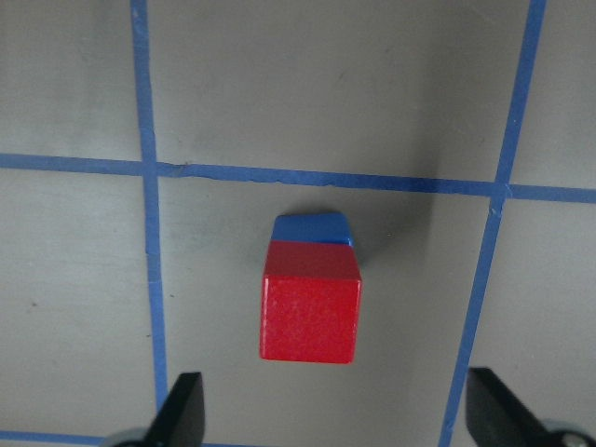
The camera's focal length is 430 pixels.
<question>how much do i slide the jaws over and up or down so they're lined up on the red block at pixel (311, 279)</question>
<answer>Left 0.6 cm; up 2.1 cm</answer>
<question>Going 8.3 cm along the direction the fingers point: short of the blue block at pixel (323, 228) still? Yes or no?</question>
<answer>Yes</answer>
<question>what's the forward distance to the red block at pixel (311, 279) from the fingertips along the tool axis</question>
<answer>6.7 cm</answer>
<question>camera view, up or down, to get the fingers pointed at the blue block at pixel (323, 228)</question>
<answer>Up</answer>
